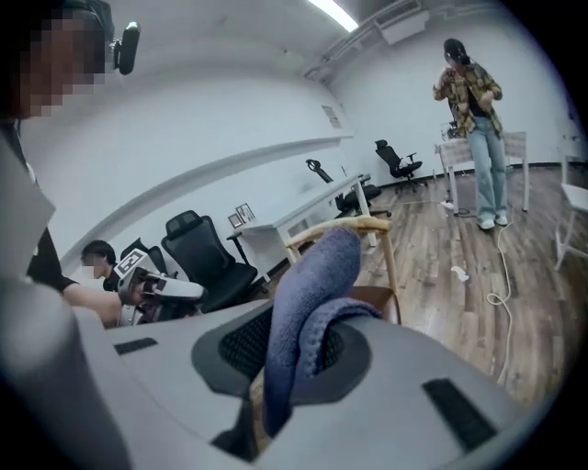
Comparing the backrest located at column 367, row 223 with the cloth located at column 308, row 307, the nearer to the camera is the cloth.
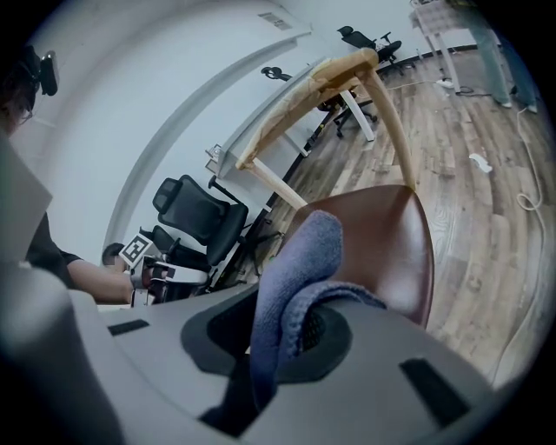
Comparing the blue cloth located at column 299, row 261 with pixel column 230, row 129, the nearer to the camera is the blue cloth located at column 299, row 261.
